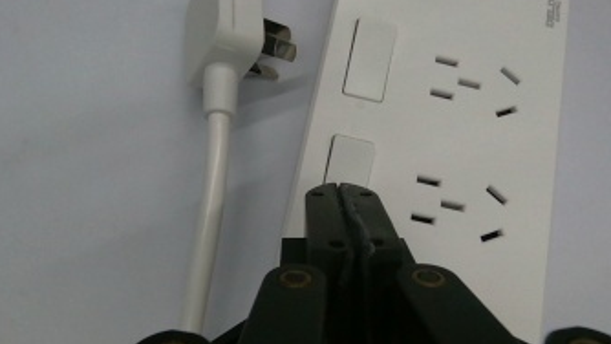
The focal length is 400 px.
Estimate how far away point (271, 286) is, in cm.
7.1
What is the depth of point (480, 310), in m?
0.066
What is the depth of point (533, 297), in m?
0.126
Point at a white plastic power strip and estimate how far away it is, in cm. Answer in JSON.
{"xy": [432, 121], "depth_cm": 13.3}
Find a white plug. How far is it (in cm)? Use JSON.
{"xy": [229, 33], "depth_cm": 12.1}
